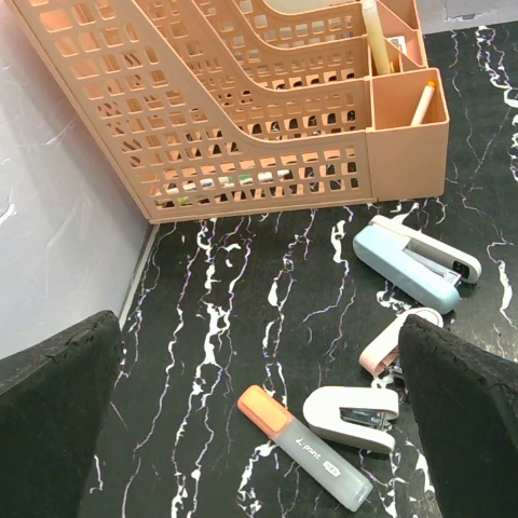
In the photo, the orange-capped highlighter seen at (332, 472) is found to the right of the gripper.
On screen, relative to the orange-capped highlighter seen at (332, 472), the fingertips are higher.
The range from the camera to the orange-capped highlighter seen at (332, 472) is 0.32 metres.
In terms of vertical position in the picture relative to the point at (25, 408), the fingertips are further up.
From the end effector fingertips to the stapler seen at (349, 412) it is 0.21 metres.
